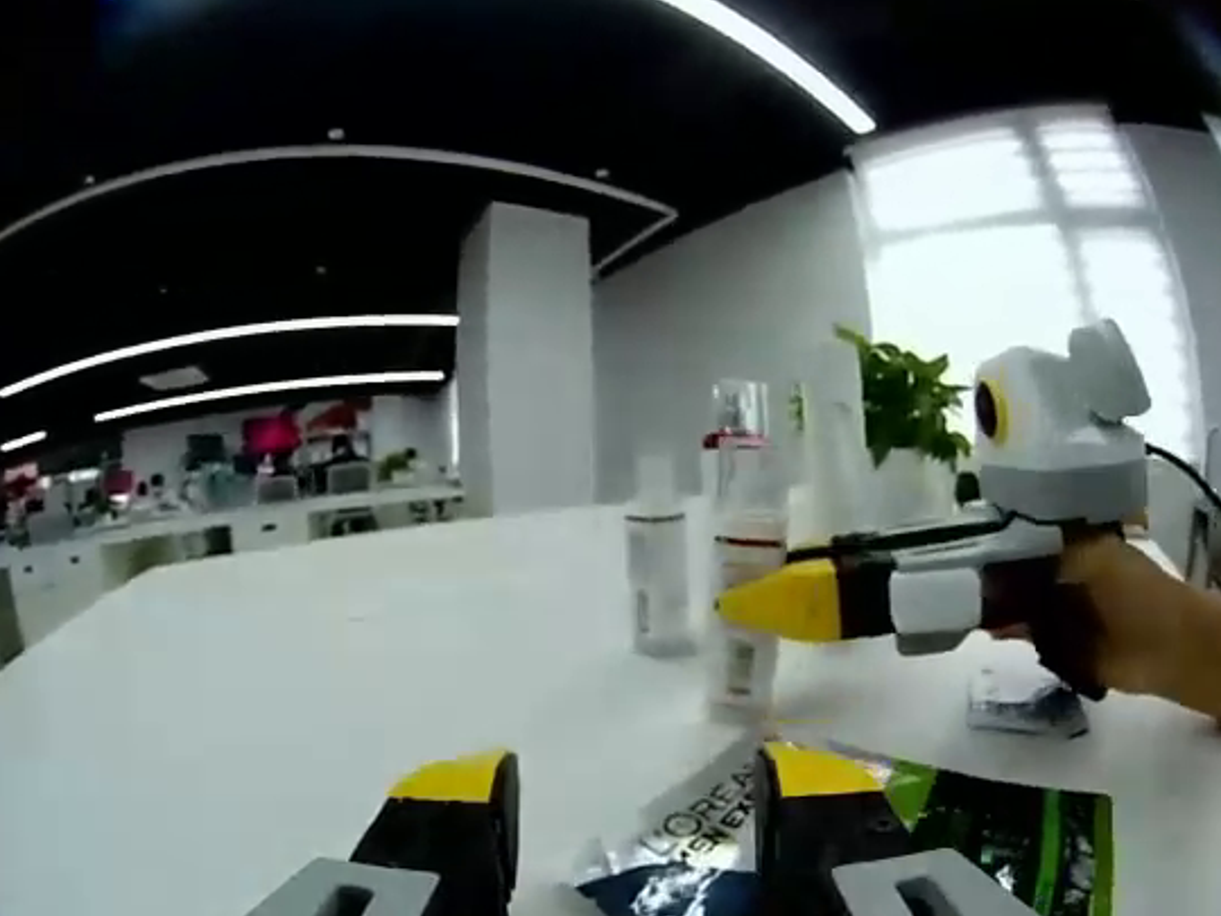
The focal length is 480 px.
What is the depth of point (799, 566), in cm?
17.3
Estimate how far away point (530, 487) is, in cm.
280.7
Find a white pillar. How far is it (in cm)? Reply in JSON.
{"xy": [523, 338], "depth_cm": 264.9}
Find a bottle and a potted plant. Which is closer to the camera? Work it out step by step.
Bottle: pixel (654, 516), depth ≈ 27.0 cm
Potted plant: pixel (910, 399), depth ≈ 76.0 cm
Comparison: 27.0 < 76.0
Answer: bottle
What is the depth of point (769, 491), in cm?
20.2
